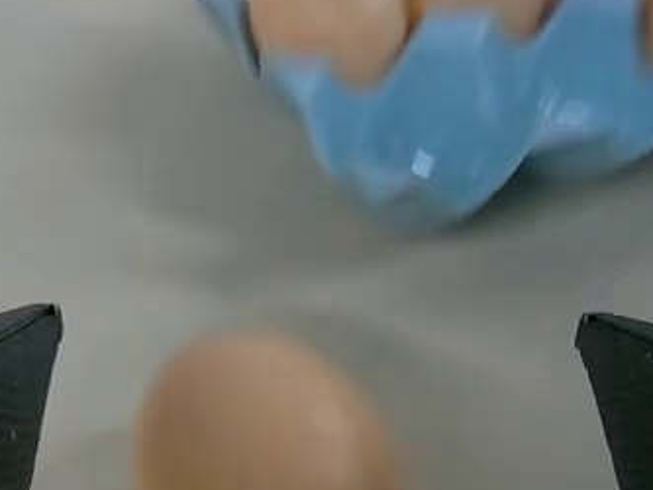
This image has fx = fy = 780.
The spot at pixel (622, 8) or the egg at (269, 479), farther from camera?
spot at pixel (622, 8)
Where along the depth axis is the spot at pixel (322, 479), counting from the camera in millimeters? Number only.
105
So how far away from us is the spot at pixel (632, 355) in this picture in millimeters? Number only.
92
